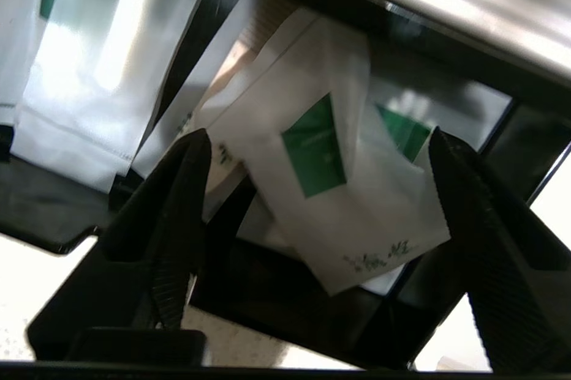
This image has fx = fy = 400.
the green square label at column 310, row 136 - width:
1.8cm
